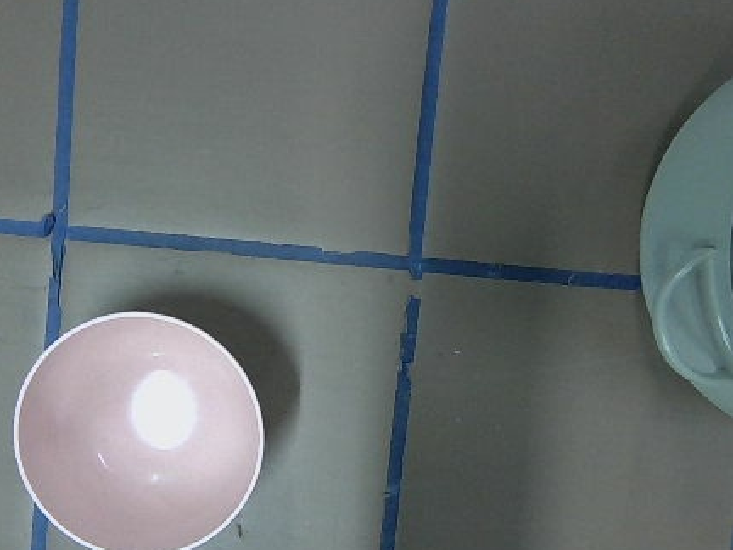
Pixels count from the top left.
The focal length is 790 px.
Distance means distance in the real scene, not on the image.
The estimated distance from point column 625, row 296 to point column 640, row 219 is 0.05 m.
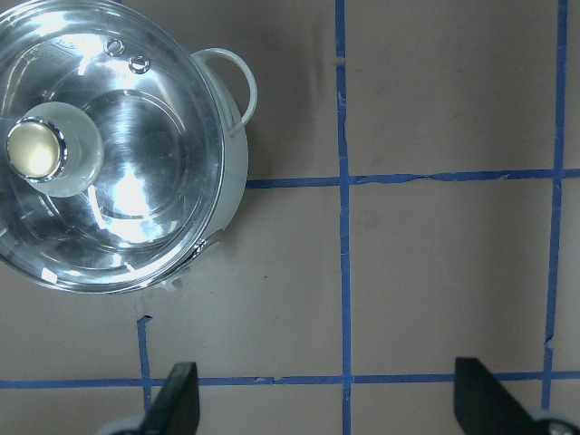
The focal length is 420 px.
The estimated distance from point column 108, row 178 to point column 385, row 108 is 0.30 m.
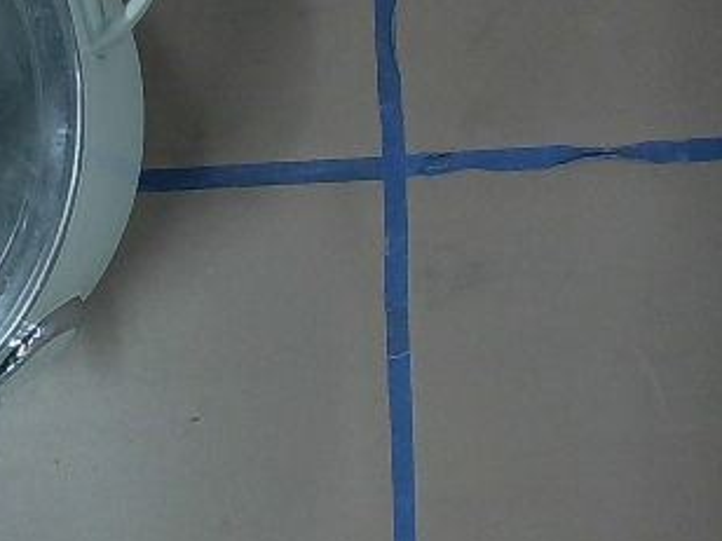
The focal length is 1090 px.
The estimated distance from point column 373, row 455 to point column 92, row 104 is 0.22 m.
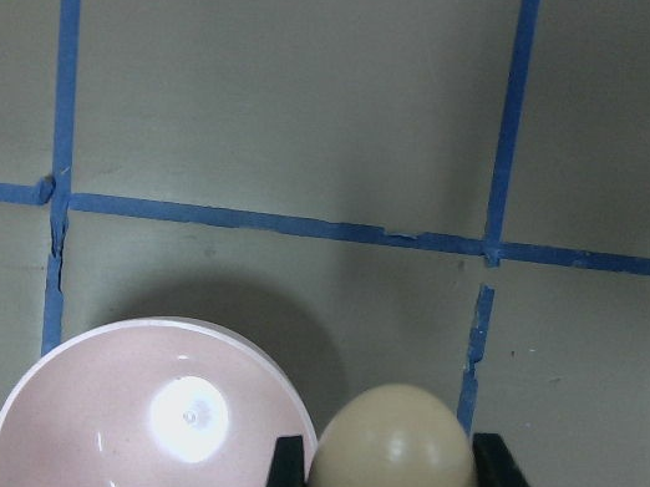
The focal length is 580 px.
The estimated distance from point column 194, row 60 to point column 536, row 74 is 0.18 m.
